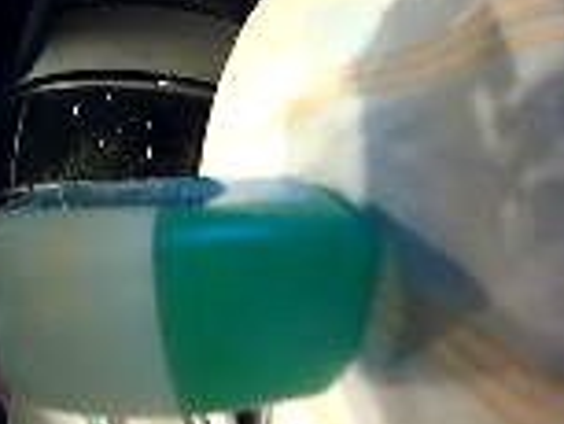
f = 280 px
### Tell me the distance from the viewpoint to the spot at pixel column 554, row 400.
About 2.4 centimetres

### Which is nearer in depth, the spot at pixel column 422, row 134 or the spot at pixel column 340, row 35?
The spot at pixel column 422, row 134

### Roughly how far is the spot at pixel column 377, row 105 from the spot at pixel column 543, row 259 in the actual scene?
About 6.6 centimetres

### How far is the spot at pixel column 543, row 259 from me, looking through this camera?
About 3.1 centimetres

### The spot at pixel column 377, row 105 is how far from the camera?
About 8.1 centimetres

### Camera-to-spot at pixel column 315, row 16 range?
About 15.1 centimetres

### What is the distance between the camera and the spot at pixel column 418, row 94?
About 6.5 centimetres

